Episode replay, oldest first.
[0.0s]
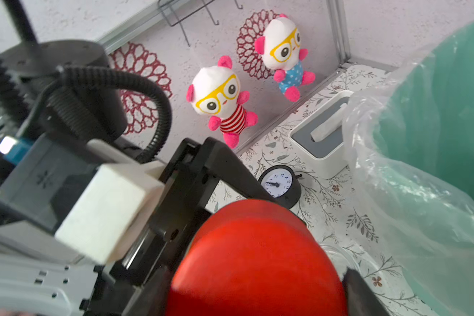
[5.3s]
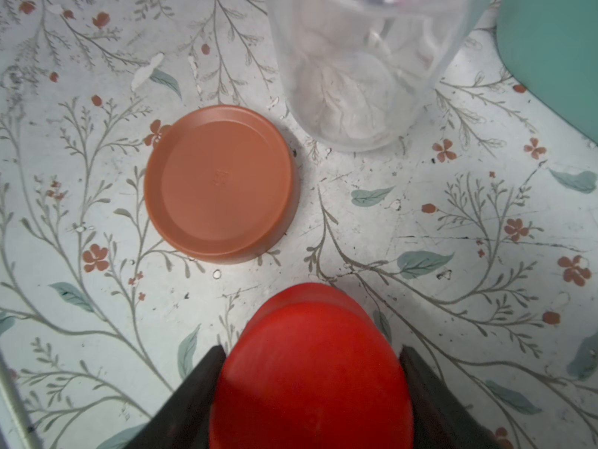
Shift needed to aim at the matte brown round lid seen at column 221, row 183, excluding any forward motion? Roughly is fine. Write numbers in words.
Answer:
Five centimetres left and four centimetres up.
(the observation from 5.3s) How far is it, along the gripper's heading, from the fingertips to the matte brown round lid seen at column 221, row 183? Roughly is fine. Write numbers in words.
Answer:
Seven centimetres.
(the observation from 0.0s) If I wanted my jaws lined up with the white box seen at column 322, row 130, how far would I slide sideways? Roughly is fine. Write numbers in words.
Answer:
Thirteen centimetres right.
